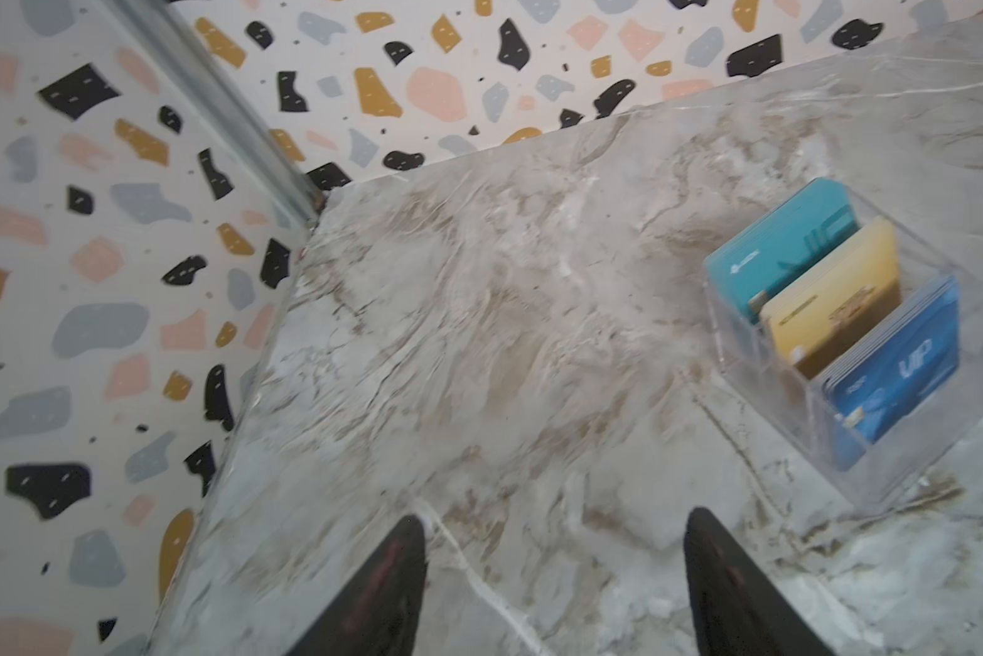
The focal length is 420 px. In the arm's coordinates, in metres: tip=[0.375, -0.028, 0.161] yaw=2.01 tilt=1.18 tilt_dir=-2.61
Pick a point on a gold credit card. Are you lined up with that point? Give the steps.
Gold credit card: pixel (818, 317)
Where the gripper would land if lowered vertically: (619, 621)
Error right in the picture ≈ 0.117 m
Error up in the picture ≈ 0.106 m
Picture right, in the arm's axes = (cos(yaw), sin(yaw)) = (cos(2.01), sin(2.01)) = (-0.425, 0.905)
Picture up, in the arm's axes = (-sin(yaw), cos(yaw)) = (-0.905, -0.425)
Move = error right · picture right + error up · picture up = 0.117 · (-0.425, 0.905) + 0.106 · (-0.905, -0.425) = (-0.146, 0.061) m
Target = tip + move = (0.375, -0.028) + (-0.146, 0.061) = (0.229, 0.033) m
Length of the move = √((-0.146)² + 0.061²) = 0.158 m
Lined up (within 0.02 m)? 0.158 ≥ 0.02, so no
